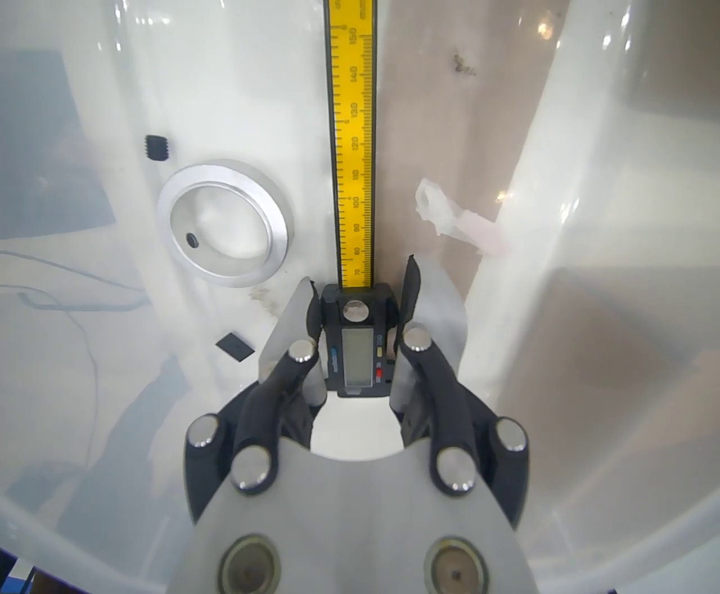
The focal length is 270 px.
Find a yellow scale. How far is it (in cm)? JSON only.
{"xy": [349, 19], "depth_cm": 6.9}
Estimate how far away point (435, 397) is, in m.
0.07
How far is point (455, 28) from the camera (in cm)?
7.5
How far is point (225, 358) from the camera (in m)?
0.14
